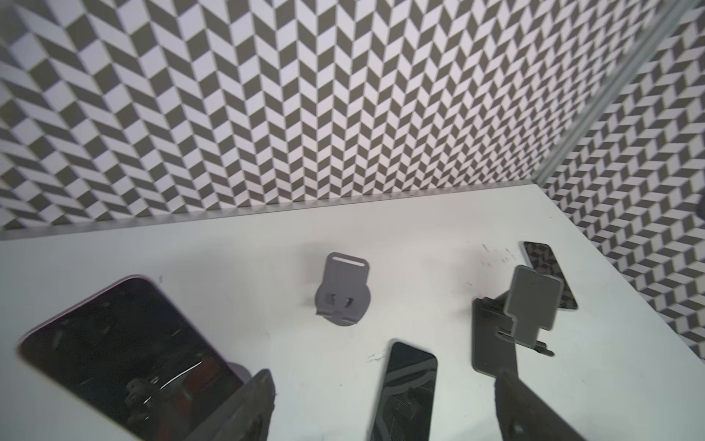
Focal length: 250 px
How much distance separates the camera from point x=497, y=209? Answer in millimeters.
610 mm.

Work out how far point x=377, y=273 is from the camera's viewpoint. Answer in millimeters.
434 mm.

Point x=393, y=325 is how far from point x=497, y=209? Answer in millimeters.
403 mm.

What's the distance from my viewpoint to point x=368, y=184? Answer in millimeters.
547 mm.

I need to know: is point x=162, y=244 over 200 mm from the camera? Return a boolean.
True

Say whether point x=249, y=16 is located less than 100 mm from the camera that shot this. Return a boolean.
False

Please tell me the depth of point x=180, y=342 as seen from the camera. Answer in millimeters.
217 mm.

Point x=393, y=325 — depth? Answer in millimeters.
385 mm.

